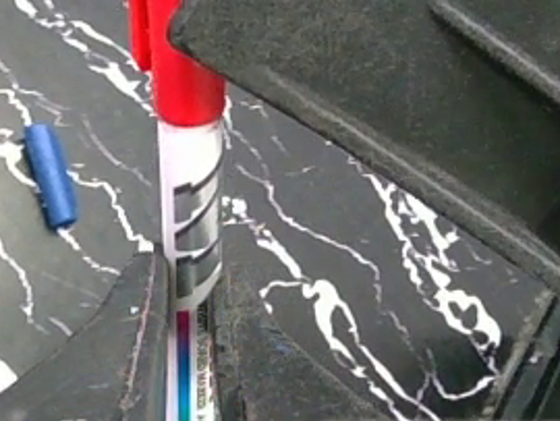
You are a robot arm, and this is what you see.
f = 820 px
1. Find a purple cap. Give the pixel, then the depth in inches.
Purple cap not found
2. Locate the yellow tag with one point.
No yellow tag in view
